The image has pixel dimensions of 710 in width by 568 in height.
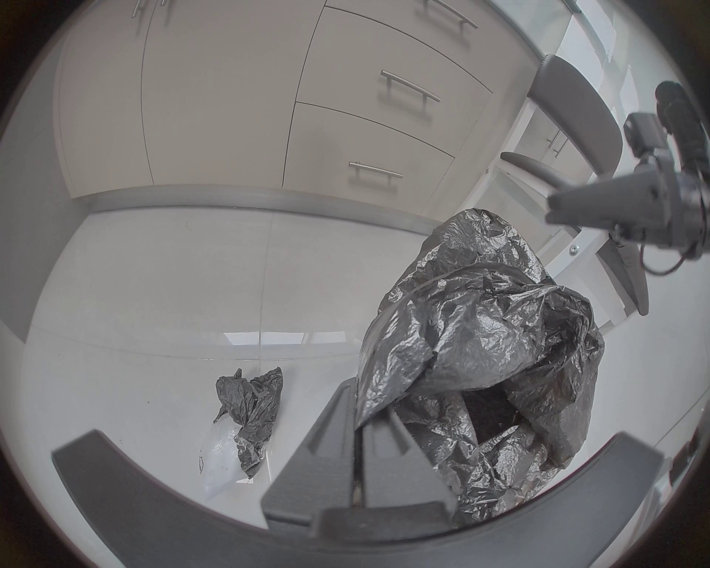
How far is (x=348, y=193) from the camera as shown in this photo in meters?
0.518

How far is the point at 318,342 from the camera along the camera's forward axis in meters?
0.371

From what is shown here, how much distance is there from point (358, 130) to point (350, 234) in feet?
1.027

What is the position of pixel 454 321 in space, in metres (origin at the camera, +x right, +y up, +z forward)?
(0.036, -0.013, 0.063)

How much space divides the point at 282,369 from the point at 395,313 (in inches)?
12.52

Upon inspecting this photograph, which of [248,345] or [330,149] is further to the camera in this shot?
[330,149]

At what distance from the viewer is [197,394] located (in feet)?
0.773

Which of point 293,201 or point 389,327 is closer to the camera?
point 389,327

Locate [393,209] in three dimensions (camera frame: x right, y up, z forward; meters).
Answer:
(0.128, 0.245, 0.594)

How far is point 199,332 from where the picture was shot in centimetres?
29.7

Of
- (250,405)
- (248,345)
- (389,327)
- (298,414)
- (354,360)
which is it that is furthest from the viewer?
(354,360)

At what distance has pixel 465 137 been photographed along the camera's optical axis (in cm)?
40.4

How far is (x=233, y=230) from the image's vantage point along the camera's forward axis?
46.9cm

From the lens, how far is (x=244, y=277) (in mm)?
400

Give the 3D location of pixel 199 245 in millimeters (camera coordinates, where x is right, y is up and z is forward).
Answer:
(-399, 102, 406)

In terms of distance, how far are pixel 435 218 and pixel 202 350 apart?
77.5 centimetres

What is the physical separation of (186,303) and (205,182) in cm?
31.8

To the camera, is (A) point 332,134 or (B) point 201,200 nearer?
(A) point 332,134

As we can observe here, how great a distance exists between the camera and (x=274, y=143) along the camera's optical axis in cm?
36.3

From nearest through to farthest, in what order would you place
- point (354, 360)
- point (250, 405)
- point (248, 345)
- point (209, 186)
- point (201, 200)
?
point (250, 405) → point (248, 345) → point (354, 360) → point (209, 186) → point (201, 200)

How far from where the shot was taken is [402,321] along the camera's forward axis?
0.066 m

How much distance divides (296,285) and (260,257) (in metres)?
0.121

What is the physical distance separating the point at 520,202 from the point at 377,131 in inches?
17.17
